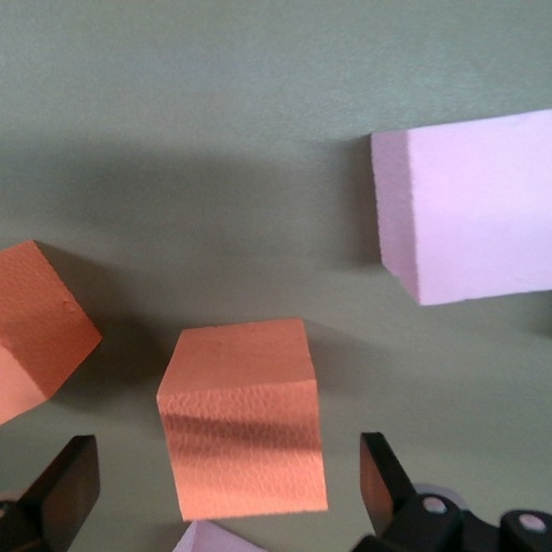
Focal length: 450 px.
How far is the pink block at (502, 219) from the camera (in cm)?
14.7
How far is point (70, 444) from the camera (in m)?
0.128
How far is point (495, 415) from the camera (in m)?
0.229
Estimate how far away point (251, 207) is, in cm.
20.3
